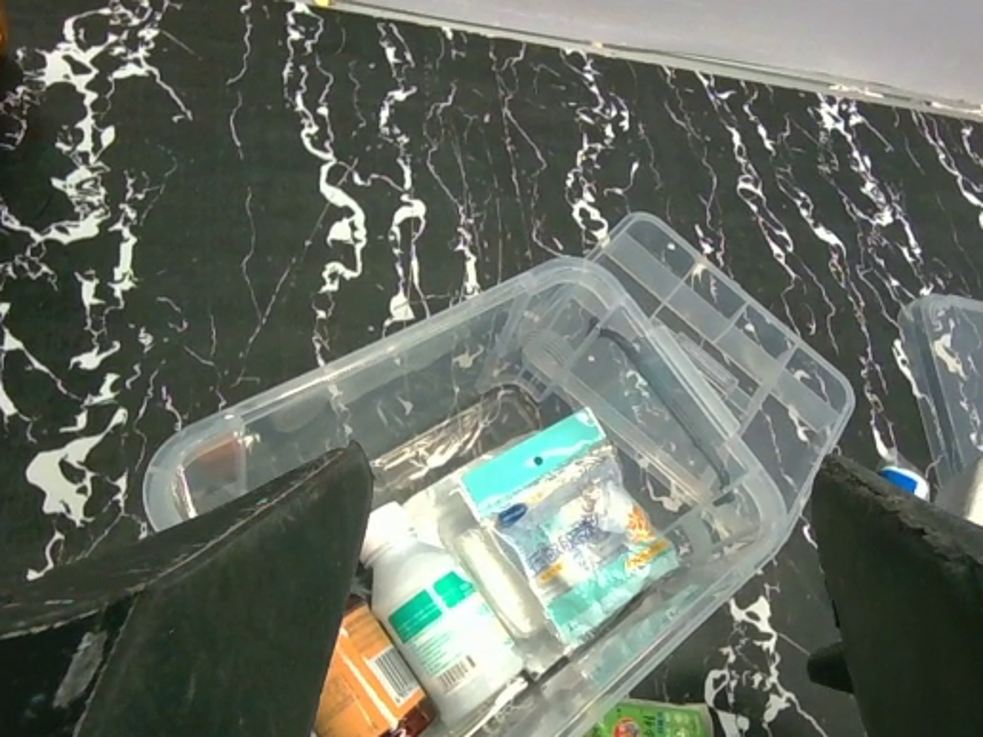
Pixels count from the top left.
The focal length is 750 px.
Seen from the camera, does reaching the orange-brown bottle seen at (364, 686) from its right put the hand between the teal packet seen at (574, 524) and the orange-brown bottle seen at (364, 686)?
yes
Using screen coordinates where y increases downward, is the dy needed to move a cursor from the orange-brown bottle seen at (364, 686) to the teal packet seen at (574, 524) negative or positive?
negative
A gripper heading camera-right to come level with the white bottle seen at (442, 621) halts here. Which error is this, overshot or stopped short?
overshot
